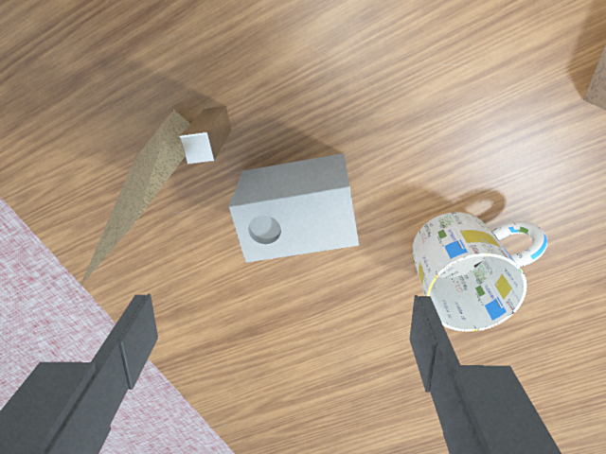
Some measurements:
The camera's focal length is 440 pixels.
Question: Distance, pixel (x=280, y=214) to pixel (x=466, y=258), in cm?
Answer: roughly 19.0 cm

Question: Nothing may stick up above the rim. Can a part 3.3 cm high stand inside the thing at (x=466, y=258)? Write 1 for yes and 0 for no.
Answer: 1

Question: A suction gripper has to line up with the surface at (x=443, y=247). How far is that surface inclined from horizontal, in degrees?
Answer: roughly 89 degrees

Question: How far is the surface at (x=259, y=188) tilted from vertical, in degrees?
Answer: roughly 0 degrees

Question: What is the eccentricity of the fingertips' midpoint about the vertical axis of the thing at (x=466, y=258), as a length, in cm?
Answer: roughly 17.1 cm

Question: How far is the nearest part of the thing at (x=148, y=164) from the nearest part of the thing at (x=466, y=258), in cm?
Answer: roughly 20.0 cm

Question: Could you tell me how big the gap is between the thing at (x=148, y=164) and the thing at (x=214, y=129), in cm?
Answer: roughly 0.6 cm

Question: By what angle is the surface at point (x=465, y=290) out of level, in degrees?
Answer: roughly 88 degrees

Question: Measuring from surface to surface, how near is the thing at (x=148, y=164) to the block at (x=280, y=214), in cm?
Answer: roughly 4.4 cm

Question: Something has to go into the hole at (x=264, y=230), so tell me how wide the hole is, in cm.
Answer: roughly 2.4 cm

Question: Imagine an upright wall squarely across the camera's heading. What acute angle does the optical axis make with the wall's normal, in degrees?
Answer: roughly 61 degrees

